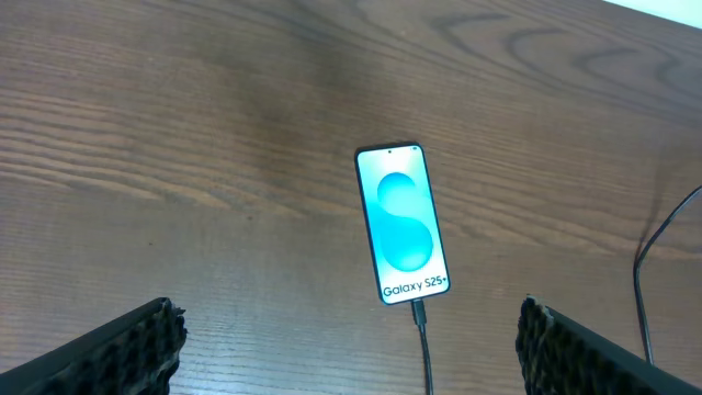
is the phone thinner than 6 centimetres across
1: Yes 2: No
2

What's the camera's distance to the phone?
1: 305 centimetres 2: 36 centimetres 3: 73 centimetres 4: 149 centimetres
2

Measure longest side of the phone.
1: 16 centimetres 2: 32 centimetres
1

